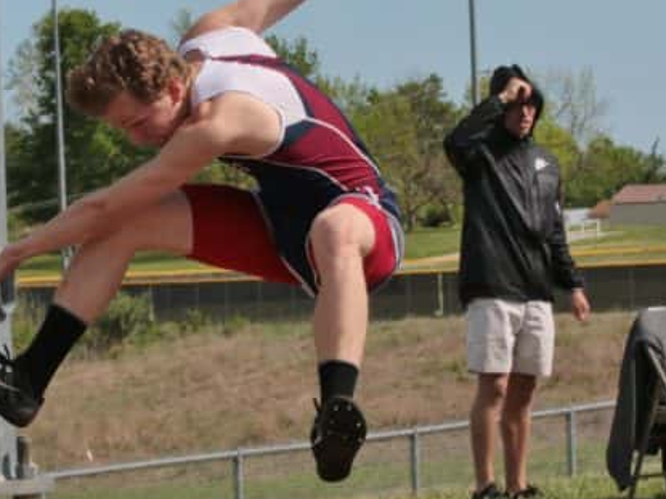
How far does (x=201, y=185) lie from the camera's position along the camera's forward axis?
23.4ft

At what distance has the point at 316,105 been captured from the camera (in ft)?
23.4

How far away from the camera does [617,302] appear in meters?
60.3

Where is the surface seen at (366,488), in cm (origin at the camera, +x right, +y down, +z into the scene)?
(32, 227, 2119)

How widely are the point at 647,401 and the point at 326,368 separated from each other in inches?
218

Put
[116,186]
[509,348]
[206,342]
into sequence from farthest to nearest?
1. [206,342]
2. [509,348]
3. [116,186]

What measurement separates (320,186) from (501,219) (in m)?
5.39

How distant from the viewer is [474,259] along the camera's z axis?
1251 cm

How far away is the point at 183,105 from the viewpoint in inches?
274

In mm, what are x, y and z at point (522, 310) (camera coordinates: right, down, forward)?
(1043, 337, 12390)

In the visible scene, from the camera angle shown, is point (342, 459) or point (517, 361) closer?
point (342, 459)

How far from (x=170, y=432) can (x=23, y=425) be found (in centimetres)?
4004

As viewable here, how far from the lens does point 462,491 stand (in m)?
15.4

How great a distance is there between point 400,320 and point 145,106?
50760mm

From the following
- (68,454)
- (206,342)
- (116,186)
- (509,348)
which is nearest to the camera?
(116,186)

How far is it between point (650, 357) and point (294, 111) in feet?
18.8

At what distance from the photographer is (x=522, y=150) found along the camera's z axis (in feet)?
41.1

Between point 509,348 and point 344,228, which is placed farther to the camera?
point 509,348

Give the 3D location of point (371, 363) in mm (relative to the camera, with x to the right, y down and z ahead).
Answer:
(866, 2567, 50379)

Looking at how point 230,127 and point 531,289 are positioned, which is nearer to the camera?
point 230,127

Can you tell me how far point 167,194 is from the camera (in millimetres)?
7018

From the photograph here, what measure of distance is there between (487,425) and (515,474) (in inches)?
13.4

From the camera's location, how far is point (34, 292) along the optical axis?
224ft
